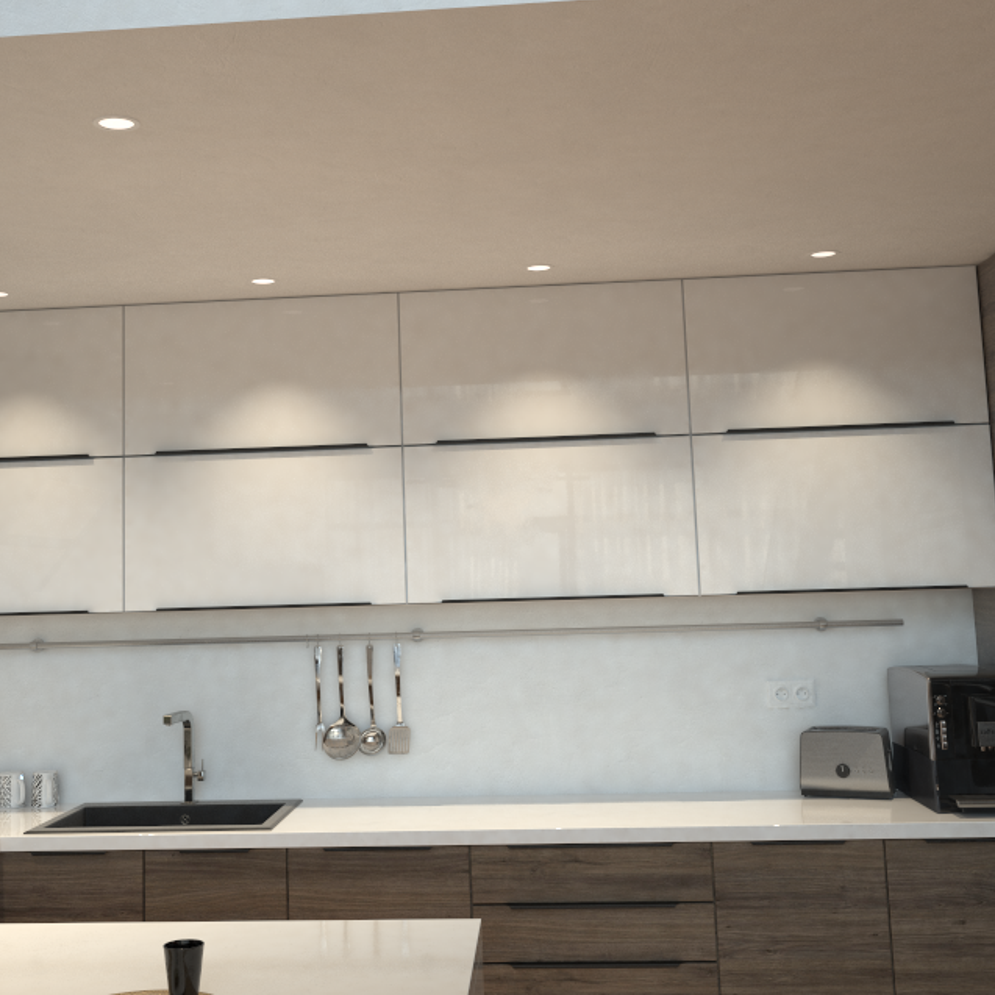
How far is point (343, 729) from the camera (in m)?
4.335
